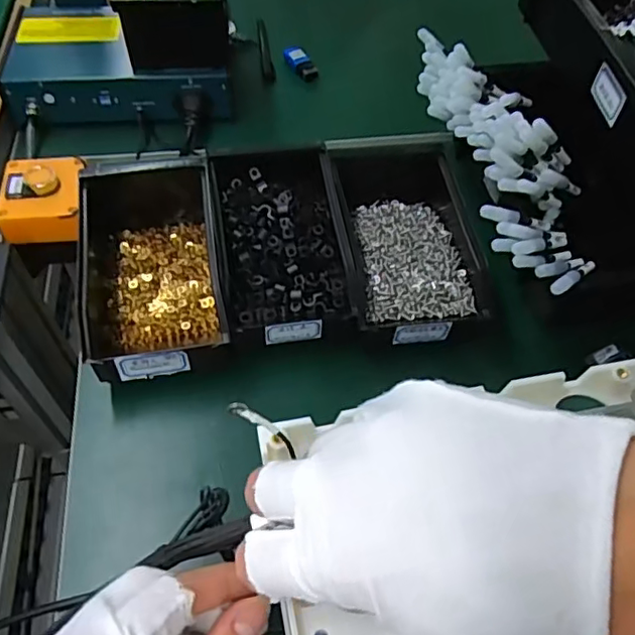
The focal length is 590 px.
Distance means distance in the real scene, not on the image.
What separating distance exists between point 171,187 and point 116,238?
0.232ft

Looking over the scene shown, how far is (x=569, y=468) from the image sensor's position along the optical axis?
0.557ft

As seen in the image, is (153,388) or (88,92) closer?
(153,388)

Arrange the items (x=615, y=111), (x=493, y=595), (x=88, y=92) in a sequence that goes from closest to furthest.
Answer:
(x=493, y=595) → (x=615, y=111) → (x=88, y=92)

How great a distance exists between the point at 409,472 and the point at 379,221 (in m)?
0.364

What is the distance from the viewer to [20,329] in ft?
1.591

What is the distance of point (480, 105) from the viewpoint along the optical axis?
1.571 feet

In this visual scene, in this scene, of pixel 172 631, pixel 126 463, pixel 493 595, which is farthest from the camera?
pixel 126 463

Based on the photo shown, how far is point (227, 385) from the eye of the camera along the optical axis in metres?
0.448

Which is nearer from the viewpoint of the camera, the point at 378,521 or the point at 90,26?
the point at 378,521

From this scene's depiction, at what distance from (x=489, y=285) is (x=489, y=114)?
14.0cm

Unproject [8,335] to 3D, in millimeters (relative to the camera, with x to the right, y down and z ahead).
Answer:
(-247, 14, 470)

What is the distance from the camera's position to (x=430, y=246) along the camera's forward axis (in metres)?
0.494

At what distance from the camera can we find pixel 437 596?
170 mm

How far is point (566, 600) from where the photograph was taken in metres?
0.160

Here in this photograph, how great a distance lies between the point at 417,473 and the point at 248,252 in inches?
12.68

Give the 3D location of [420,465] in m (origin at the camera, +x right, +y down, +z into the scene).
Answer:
(0.032, 0.045, 0.180)

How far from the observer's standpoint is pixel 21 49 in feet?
2.053

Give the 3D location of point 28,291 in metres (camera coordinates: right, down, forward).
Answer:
(-0.253, -0.022, 0.515)

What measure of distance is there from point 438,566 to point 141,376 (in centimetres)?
31.2

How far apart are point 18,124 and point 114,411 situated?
0.353 m

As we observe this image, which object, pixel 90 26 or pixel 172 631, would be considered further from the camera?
pixel 90 26

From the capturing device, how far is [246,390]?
0.453m
